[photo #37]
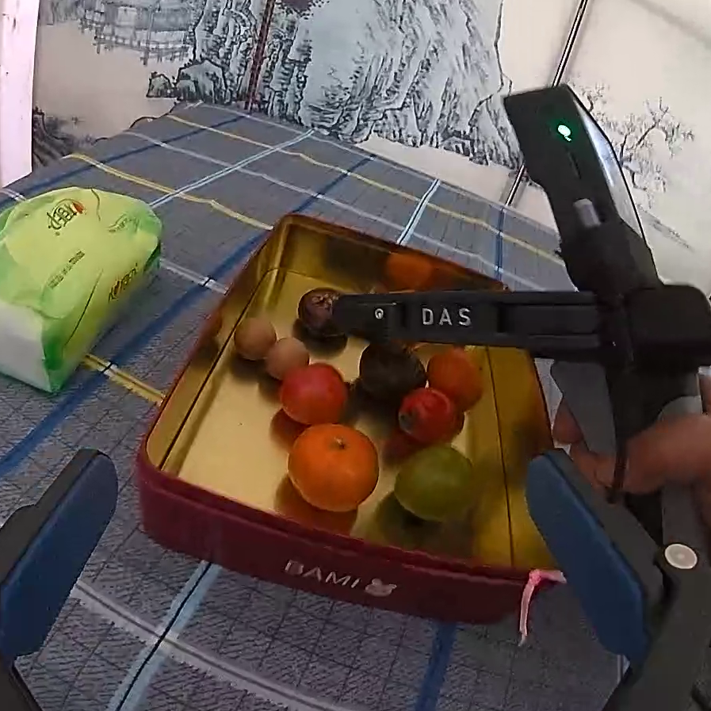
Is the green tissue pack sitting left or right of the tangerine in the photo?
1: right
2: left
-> 2
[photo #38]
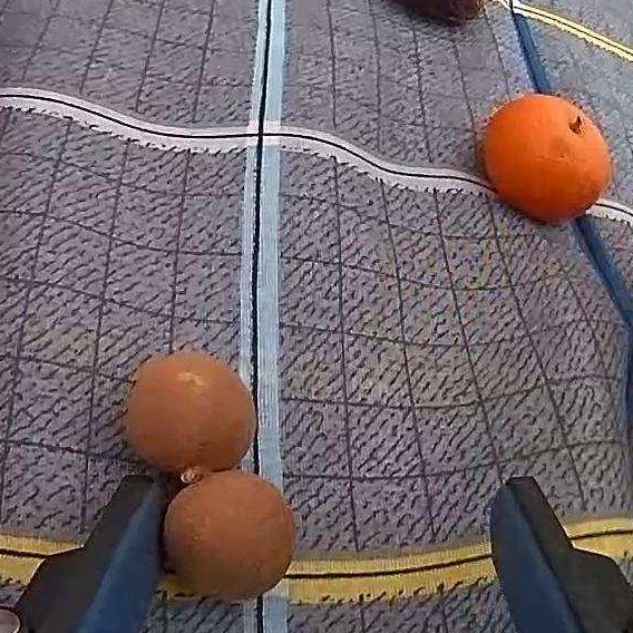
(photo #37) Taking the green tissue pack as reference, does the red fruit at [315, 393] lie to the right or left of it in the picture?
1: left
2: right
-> 2
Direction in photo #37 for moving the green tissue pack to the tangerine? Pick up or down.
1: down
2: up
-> 1
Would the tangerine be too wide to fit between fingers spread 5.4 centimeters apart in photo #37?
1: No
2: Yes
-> 1
